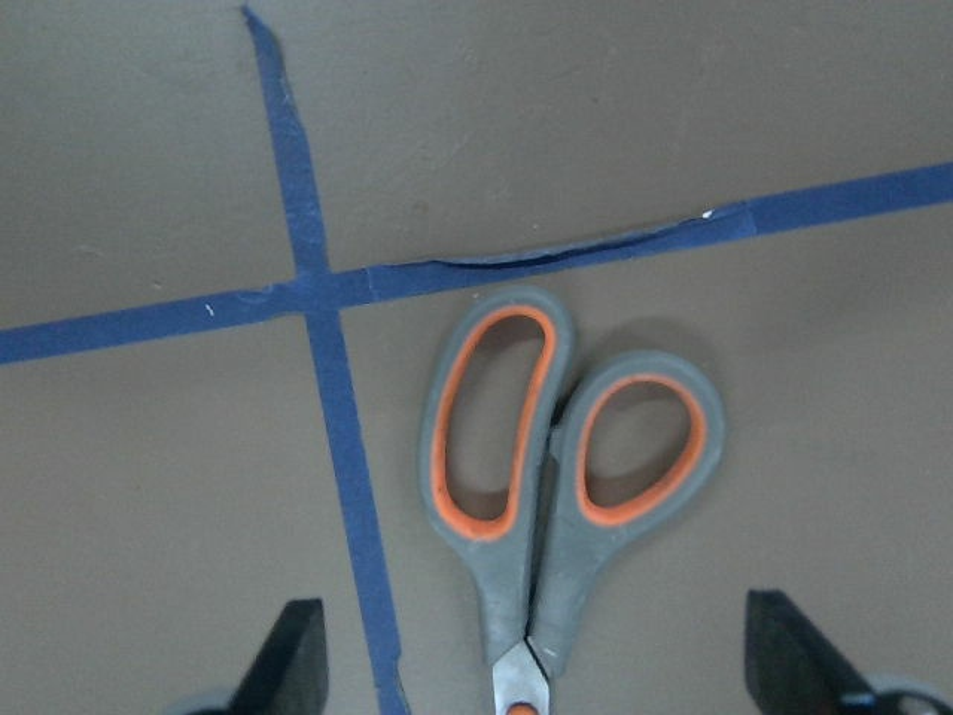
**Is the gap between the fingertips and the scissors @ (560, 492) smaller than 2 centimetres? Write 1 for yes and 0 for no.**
0

